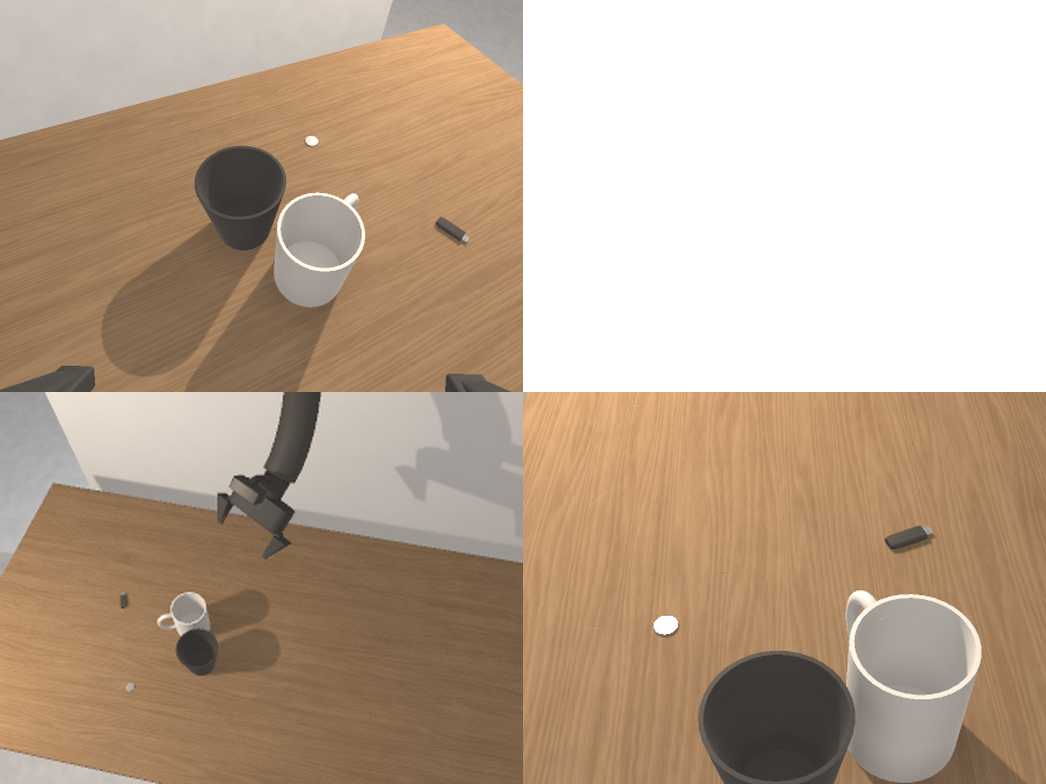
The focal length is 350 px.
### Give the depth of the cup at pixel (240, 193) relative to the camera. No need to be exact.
422 millimetres

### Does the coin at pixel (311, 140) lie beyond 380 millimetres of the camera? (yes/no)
yes

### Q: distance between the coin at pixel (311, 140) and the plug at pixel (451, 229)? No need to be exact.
219 millimetres

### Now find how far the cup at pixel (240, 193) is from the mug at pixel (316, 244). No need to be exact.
108 millimetres

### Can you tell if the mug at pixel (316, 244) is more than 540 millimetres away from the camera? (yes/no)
no

